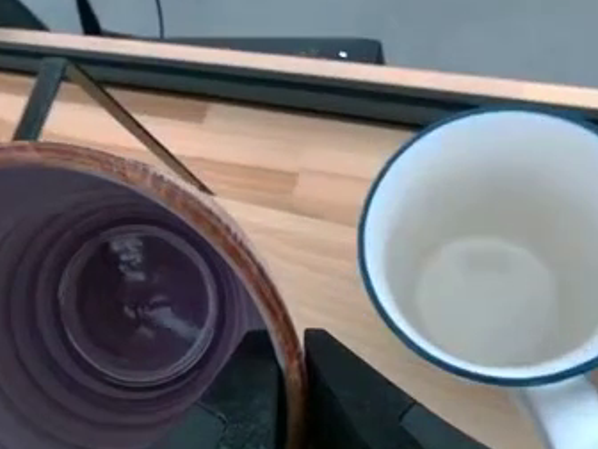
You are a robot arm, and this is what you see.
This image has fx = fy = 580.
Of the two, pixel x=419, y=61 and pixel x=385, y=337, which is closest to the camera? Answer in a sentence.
Comparing pixel x=419, y=61 with pixel x=385, y=337, the nearer to the camera is pixel x=385, y=337.
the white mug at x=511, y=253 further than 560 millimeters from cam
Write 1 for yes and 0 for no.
0
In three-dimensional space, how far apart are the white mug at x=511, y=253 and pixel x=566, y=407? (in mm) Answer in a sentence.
The actual distance between the white mug at x=511, y=253 and pixel x=566, y=407 is close to 111 millimeters.
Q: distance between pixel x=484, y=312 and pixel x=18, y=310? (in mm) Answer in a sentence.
From pixel x=484, y=312 to pixel x=18, y=310 it is 211 millimeters.
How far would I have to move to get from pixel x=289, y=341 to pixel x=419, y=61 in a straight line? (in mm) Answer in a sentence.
From pixel x=289, y=341 to pixel x=419, y=61 it is 1273 millimeters.
